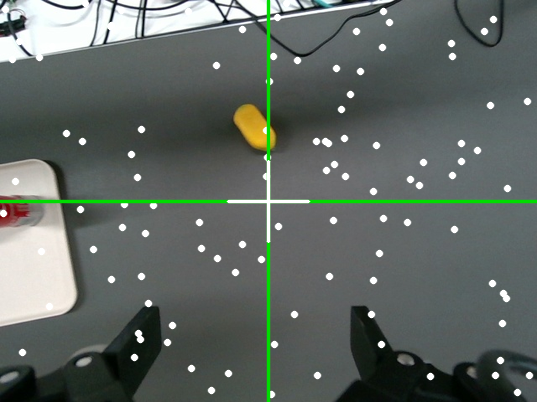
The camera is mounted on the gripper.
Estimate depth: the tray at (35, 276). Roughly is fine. 55 cm
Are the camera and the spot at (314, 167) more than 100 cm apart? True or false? False
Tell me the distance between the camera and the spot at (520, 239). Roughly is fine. 58 cm
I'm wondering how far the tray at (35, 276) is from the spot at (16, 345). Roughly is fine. 12 cm
